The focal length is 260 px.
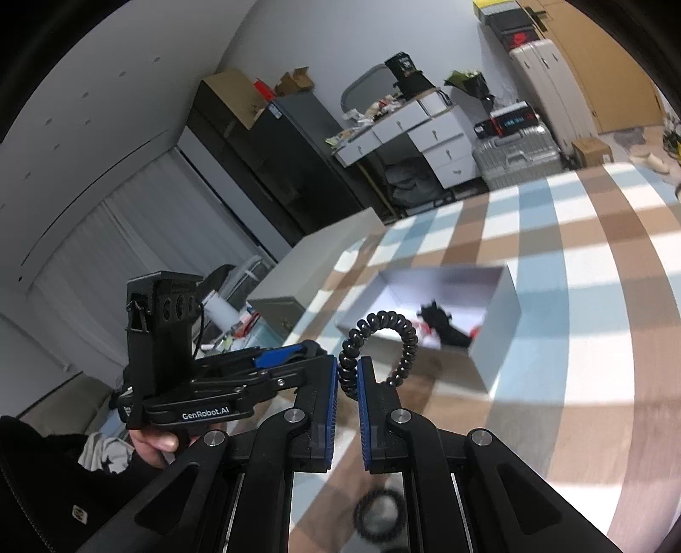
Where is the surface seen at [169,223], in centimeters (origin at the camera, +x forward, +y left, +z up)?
(276.1, 233.4, 93.8)

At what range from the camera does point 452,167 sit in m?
1.461

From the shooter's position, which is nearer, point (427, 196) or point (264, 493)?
point (264, 493)

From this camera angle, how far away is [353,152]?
1727mm

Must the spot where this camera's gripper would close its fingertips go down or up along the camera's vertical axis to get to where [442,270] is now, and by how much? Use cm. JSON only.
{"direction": "up", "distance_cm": 6.3}

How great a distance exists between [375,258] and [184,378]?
0.447 meters

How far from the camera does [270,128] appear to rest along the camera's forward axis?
5.924 ft

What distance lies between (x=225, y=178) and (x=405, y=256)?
9.809ft

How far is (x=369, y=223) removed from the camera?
27.96 inches

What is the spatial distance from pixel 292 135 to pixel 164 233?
2.204m

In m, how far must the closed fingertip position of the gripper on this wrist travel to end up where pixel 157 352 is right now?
0.131

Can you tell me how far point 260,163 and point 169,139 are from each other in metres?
1.518

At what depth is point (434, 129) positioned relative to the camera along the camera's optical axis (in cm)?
131.7

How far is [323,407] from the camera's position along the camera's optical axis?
0.083 metres

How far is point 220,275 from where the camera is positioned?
228.3 centimetres

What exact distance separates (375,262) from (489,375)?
0.386m

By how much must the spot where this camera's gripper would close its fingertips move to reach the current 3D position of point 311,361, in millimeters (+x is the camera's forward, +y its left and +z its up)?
(50, 27, -10)

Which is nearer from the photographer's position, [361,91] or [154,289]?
[154,289]

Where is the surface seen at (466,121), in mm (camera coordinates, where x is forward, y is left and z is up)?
(1333, -784, 1158)

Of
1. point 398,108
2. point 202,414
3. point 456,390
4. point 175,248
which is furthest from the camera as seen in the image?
point 175,248

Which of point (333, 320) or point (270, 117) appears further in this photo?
point (270, 117)

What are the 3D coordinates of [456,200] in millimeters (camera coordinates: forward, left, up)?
(1615, -741, 657)

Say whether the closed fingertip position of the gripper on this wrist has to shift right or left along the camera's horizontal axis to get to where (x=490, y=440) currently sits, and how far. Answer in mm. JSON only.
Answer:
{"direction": "right", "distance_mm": 42}

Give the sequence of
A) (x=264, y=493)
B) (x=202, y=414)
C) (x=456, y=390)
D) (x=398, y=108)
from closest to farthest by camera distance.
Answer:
1. (x=264, y=493)
2. (x=202, y=414)
3. (x=456, y=390)
4. (x=398, y=108)

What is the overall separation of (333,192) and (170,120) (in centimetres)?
217.3

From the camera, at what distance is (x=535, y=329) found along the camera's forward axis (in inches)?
7.86

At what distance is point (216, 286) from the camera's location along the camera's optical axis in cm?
215.3
